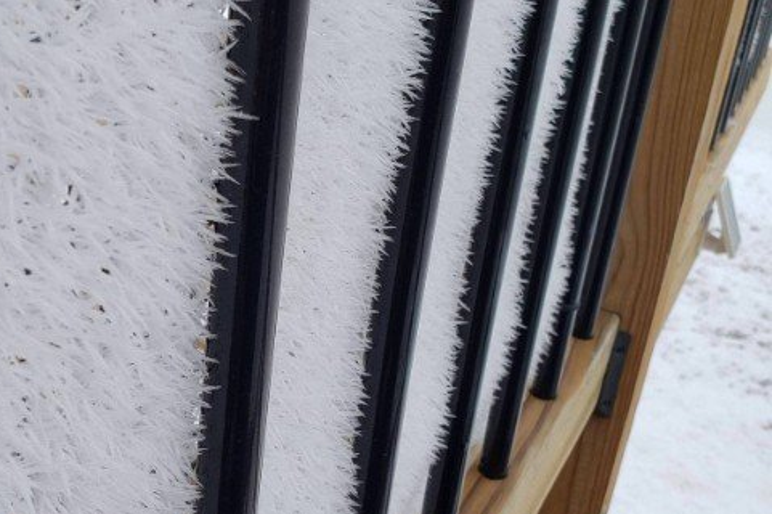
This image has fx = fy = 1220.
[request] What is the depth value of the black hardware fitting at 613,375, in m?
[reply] 1.180 metres
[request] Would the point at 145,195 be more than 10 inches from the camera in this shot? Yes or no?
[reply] Yes
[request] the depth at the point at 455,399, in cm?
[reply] 80.3 centimetres
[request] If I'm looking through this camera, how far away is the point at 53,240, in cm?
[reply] 51.0 centimetres
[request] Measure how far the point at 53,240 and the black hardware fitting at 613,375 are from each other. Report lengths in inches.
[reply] 31.3 inches
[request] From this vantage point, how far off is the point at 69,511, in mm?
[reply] 551 millimetres
